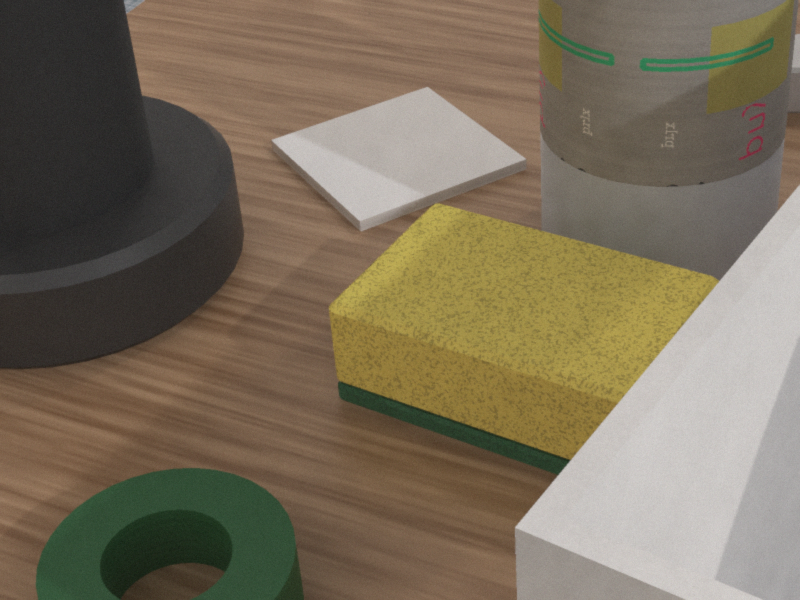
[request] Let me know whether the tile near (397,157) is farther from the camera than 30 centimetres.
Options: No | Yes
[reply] Yes
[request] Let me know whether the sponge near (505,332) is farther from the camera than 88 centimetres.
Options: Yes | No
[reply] No
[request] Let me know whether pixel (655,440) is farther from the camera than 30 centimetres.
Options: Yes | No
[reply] No
